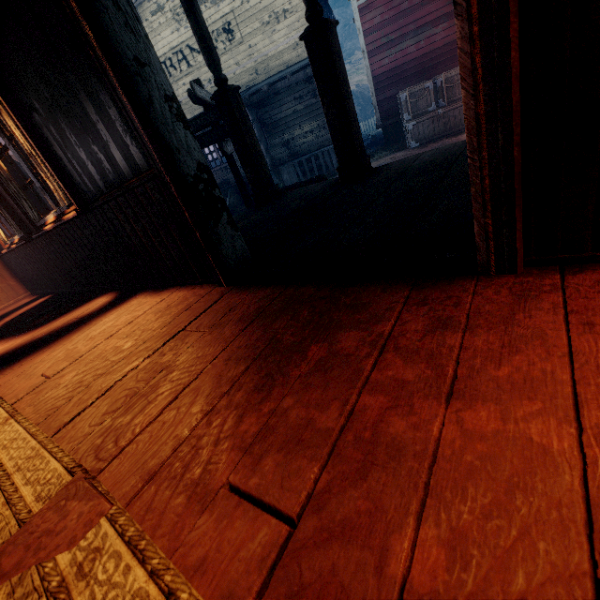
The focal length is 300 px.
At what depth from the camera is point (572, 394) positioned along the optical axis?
0.68 meters

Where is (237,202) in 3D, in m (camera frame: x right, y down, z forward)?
(-2.76, -4.34, 13.30)

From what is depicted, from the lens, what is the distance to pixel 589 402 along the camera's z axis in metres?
0.65

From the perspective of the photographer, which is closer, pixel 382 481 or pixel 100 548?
pixel 382 481

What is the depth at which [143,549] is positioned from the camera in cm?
70

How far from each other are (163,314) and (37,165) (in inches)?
77.6

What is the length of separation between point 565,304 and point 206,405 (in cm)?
121

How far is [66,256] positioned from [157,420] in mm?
3561

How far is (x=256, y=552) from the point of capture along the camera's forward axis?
24.8 inches

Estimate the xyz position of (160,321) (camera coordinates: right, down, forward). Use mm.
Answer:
(-934, 142, 2014)

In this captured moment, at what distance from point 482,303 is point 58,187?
3.39 metres

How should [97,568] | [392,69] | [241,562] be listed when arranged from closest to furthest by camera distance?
1. [241,562]
2. [97,568]
3. [392,69]

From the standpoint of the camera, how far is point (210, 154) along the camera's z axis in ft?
48.9

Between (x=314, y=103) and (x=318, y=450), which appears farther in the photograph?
(x=314, y=103)

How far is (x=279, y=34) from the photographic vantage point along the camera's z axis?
38.5 ft

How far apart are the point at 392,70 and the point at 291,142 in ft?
15.8

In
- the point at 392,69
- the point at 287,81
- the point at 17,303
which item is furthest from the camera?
the point at 392,69

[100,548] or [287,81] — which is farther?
[287,81]

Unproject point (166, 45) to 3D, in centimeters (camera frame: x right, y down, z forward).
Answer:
(-568, -1082, 1275)

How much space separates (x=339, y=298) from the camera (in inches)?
55.7

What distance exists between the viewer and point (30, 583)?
724 mm

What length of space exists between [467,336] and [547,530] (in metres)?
0.52

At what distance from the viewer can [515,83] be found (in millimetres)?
835
